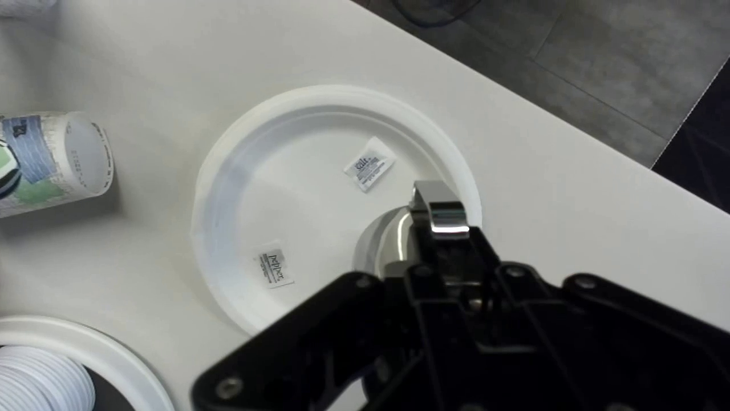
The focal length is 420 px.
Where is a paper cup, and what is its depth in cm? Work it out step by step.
Pixel: (57, 154)
Edge pixels: (49, 112), (58, 205)
Size in the image = sqrt((58 - 49)**2 + (205 - 112)**2) = 93 px
Actual size ~ 6.2 cm
Distance from the camera = focal length * actual size / size in the image = 420 * 6.2 / 93 = 28.0 cm
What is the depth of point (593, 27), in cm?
108.1
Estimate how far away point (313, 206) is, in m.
0.337
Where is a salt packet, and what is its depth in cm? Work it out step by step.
Pixel: (369, 165)
Edge pixels: (353, 180), (387, 146)
Size in the image = sqrt((387 - 353)**2 + (180 - 146)**2) = 48 px
Actual size ~ 3.8 cm
Distance from the camera = focal length * actual size / size in the image = 420 * 3.8 / 48 = 33.2 cm
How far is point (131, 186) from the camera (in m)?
0.335
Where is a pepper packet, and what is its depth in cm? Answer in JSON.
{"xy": [274, 265], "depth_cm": 35.0}
